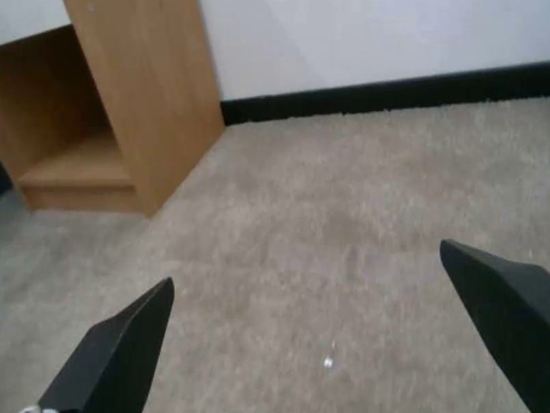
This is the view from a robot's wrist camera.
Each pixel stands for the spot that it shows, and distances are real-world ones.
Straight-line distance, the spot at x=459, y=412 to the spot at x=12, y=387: 517 mm.
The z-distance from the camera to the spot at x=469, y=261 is 110 mm.
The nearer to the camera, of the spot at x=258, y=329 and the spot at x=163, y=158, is the spot at x=258, y=329.
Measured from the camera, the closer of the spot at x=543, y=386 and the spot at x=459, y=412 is the spot at x=543, y=386.
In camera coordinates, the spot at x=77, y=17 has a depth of 520 mm.
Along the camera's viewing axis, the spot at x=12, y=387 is 433 mm out.
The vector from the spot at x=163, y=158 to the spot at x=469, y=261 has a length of 640 mm.
